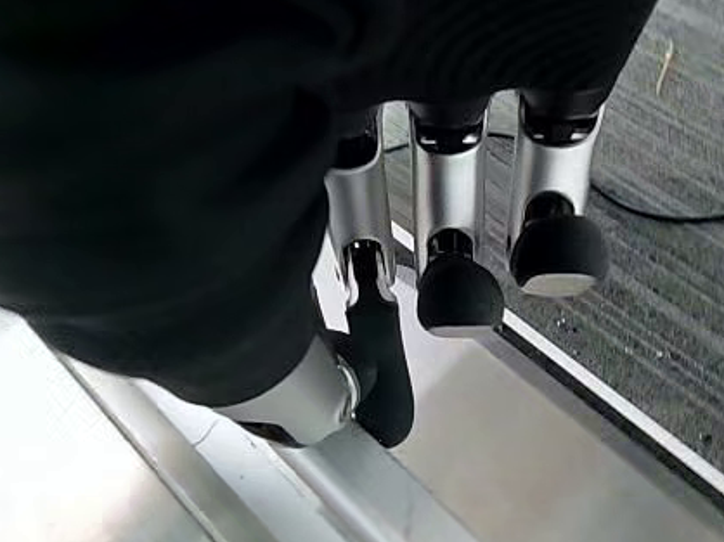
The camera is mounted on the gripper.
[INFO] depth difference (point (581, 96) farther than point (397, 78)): 1.1 inches
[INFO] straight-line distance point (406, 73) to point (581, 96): 2.0 inches
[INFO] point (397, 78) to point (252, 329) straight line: 1.9 inches
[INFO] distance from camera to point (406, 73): 3.7 inches
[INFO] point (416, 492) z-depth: 5.3 inches
